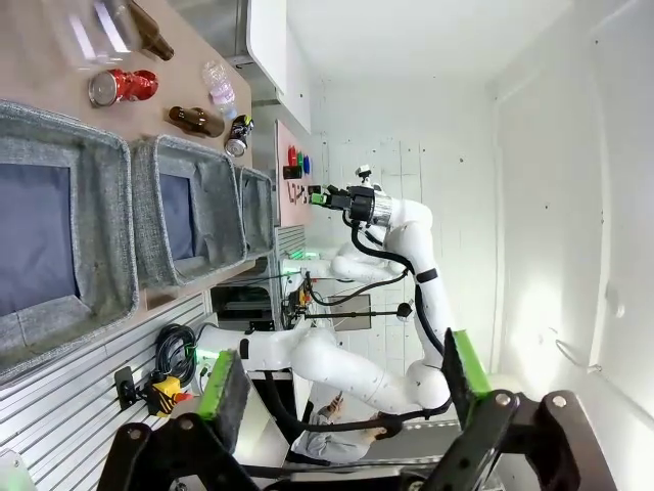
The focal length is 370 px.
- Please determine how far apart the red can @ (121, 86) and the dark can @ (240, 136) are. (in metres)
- 0.55 m
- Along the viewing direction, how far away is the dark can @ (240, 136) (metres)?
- 0.95 m
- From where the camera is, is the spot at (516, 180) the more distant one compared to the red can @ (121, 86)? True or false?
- true
